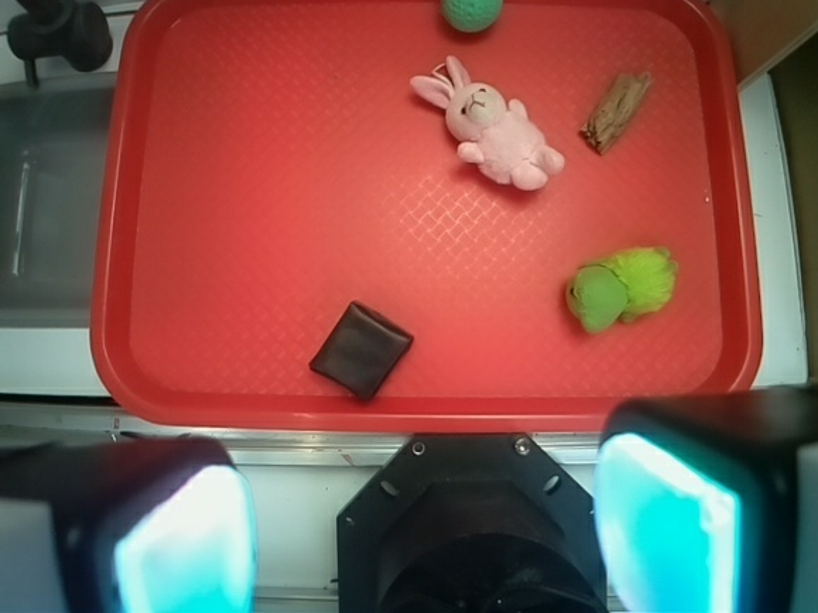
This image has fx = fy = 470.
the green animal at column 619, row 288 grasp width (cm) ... 4
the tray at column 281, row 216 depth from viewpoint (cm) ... 30
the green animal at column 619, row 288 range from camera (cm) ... 27
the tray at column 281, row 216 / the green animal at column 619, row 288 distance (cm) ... 21
